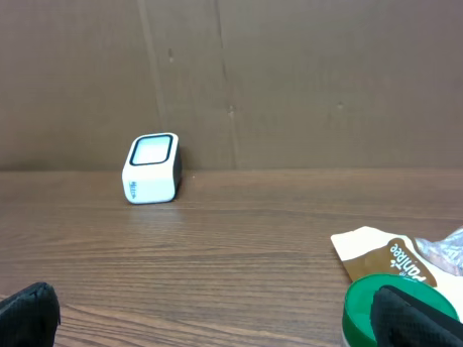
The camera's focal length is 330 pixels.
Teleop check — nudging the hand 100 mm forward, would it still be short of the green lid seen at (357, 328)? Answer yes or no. No
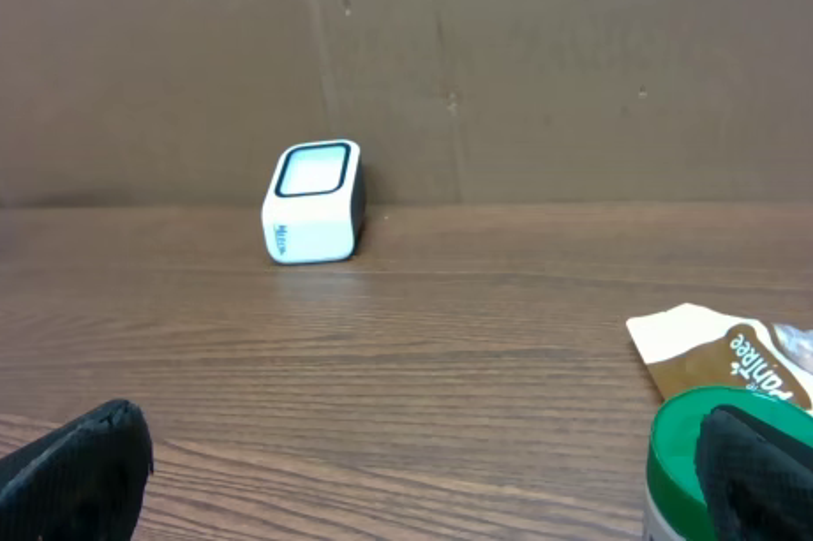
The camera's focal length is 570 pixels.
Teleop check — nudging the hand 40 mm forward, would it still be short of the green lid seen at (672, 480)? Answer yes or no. Yes
